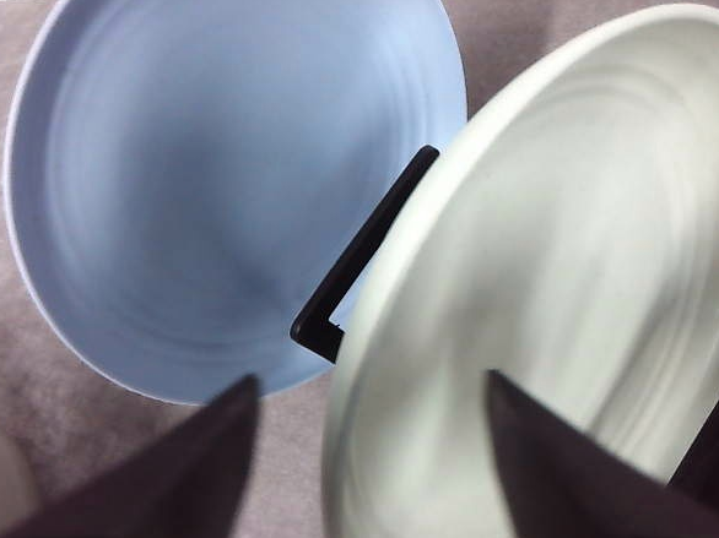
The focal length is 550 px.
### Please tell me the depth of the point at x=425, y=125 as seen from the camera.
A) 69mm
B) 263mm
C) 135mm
B)

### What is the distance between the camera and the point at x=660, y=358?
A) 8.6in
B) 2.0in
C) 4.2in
A)

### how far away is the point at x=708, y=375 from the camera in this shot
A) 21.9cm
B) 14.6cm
A)

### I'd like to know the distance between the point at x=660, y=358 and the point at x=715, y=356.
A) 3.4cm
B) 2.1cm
B)

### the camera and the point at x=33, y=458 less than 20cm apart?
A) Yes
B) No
B)

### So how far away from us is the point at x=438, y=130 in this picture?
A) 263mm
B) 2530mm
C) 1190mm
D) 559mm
A)

